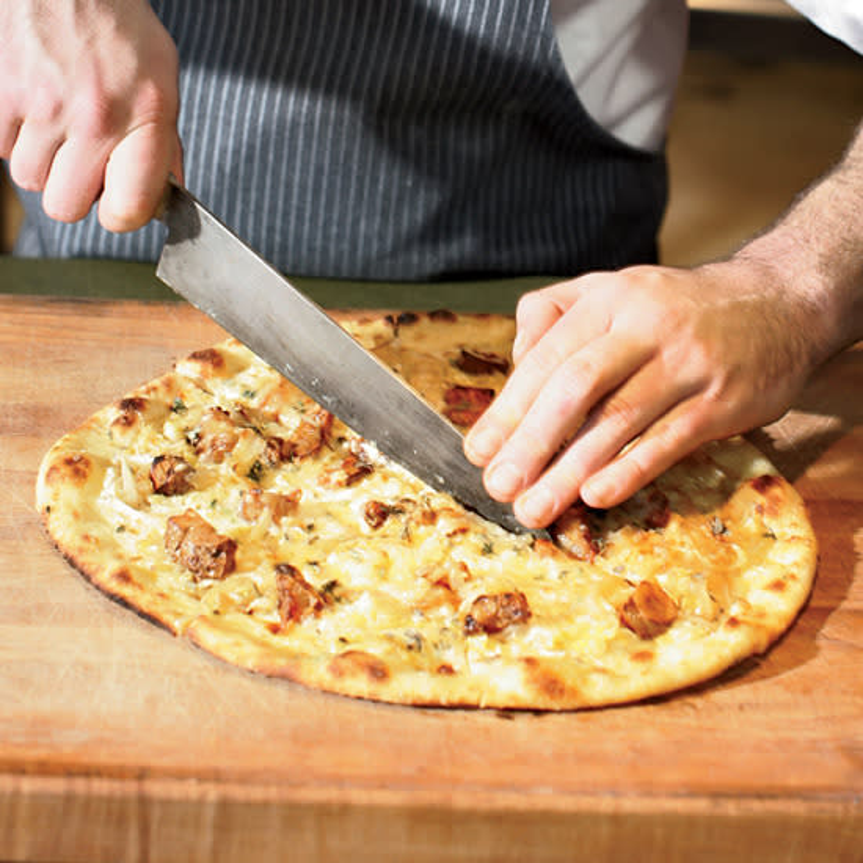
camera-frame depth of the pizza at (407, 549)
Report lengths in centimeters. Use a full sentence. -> The camera sees the pizza at (407, 549) at a depth of 75.3 centimeters.
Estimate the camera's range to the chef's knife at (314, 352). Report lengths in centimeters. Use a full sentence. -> The distance from the camera to the chef's knife at (314, 352) is 78.3 centimeters.
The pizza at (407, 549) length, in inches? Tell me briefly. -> Lengthwise, the pizza at (407, 549) comes in at around 12.4 inches.
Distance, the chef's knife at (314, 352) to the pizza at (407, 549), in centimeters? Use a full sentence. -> In the real scene, the chef's knife at (314, 352) and the pizza at (407, 549) are separated by 9.6 centimeters, point to point.
